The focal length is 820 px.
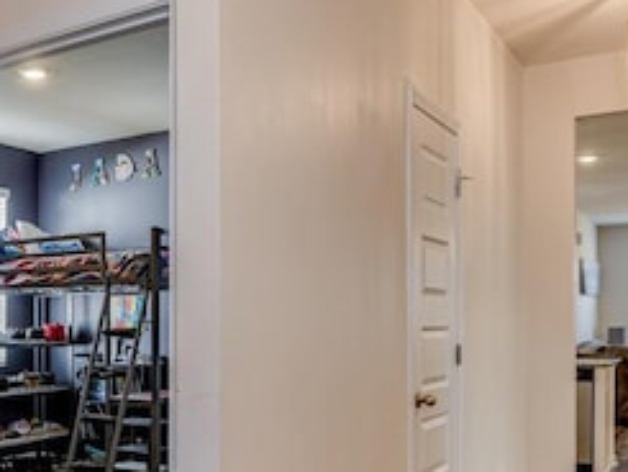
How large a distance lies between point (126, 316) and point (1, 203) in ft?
5.33

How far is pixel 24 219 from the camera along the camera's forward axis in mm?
7234

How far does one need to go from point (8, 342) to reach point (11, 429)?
720 millimetres

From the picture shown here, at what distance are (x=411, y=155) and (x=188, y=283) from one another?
1.54 metres

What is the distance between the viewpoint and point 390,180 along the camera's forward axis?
10.1 ft

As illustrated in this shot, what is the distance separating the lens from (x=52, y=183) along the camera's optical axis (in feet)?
24.0

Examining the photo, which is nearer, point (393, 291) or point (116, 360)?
point (393, 291)

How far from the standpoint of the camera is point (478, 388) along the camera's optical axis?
418 centimetres

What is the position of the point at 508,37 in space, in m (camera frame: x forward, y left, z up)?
(4.73, -0.94, 1.00)

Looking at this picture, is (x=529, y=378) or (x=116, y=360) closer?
(x=529, y=378)

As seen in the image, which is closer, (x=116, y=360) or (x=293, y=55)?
(x=293, y=55)

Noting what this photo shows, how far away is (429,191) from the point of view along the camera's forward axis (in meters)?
3.51

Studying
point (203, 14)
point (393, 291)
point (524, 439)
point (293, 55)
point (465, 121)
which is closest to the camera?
point (203, 14)

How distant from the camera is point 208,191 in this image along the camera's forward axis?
1.94m

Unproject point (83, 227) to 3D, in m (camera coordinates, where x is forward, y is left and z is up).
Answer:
(7.12, 2.04, 0.09)

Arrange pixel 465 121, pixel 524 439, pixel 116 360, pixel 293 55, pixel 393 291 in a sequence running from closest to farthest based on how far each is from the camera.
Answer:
pixel 293 55
pixel 393 291
pixel 465 121
pixel 524 439
pixel 116 360

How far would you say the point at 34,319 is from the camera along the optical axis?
6949 millimetres

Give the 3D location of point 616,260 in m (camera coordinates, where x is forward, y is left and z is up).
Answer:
(13.28, -4.19, -0.43)

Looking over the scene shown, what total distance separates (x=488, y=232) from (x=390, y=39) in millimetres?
1581

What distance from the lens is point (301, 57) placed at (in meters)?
2.42

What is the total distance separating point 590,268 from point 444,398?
9140 millimetres

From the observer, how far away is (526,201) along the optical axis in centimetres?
521

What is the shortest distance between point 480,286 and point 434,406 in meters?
0.95
